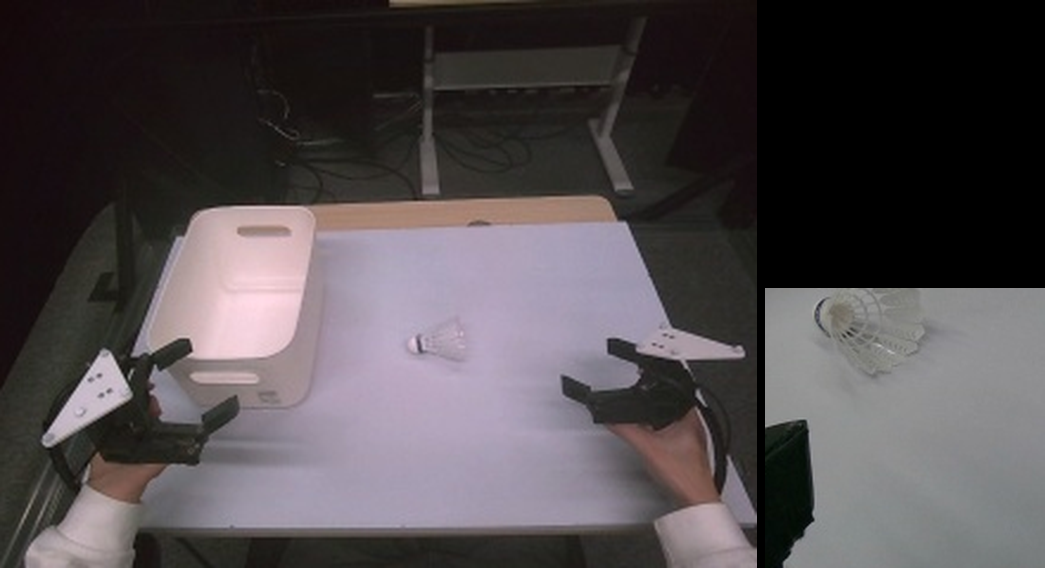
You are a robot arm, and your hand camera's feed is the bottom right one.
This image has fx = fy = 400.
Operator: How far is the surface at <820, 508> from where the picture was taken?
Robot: That's 188 mm.
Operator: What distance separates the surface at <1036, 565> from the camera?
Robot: Depth: 145 mm.
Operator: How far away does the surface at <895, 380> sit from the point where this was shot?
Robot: Somewhere near 242 mm.
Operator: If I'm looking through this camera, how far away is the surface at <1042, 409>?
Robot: Its depth is about 199 mm.
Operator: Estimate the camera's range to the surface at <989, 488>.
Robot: 174 mm.
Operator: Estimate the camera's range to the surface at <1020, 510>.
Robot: 162 mm, roughly.
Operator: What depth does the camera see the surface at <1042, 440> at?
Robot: 185 mm from the camera.
